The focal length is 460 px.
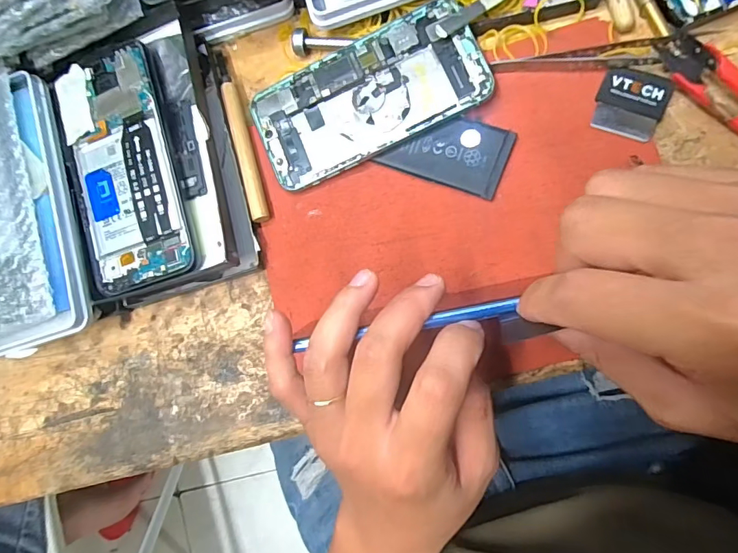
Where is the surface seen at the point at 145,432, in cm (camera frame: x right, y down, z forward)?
(-15.3, 10.7, 31.2)

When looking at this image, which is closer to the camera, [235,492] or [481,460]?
[481,460]

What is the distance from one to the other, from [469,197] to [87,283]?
0.830ft

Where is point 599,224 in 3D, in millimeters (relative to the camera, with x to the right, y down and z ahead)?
(79, -18, 164)

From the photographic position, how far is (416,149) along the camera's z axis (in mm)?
302

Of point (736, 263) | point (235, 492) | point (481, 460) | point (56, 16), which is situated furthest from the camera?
point (235, 492)

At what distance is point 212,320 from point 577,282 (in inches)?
9.38

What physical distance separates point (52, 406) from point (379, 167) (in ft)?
0.936

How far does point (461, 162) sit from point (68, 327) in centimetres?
26.8

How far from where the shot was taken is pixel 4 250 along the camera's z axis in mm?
279

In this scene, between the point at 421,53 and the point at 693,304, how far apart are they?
0.230 metres

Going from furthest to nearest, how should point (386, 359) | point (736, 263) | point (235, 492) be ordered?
1. point (235, 492)
2. point (386, 359)
3. point (736, 263)

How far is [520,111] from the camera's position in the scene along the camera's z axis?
299 millimetres

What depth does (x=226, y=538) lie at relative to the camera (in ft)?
3.237

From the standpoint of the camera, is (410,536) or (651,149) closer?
(410,536)

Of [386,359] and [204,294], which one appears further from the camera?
[204,294]

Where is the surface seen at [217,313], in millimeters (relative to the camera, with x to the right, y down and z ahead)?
(-105, 26, 316)

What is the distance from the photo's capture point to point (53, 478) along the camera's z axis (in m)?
0.316

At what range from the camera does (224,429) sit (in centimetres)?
30.9

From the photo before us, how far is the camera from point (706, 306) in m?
0.137

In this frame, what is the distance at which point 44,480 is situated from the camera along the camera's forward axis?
0.317 meters

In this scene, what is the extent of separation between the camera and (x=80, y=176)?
0.980 feet

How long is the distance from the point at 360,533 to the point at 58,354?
0.810 ft
